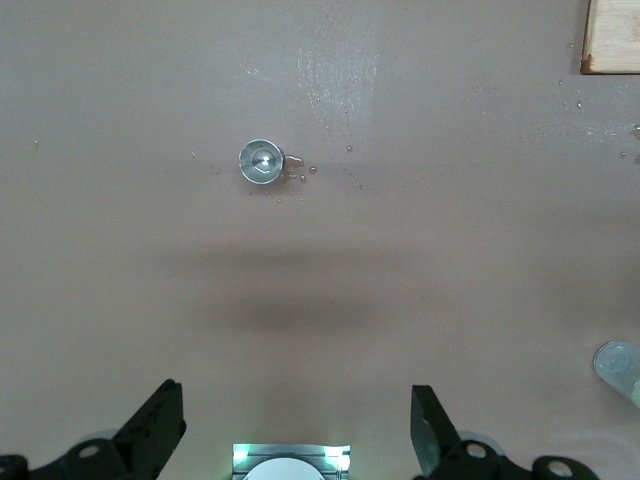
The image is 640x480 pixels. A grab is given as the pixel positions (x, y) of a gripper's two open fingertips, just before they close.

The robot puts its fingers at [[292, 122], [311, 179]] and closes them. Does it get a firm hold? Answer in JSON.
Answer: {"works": false, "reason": "misses"}

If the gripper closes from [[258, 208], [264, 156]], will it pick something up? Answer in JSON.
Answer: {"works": false, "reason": "finger_hits_object"}

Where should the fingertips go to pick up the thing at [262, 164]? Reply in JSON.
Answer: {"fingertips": [[255, 131], [272, 190]]}

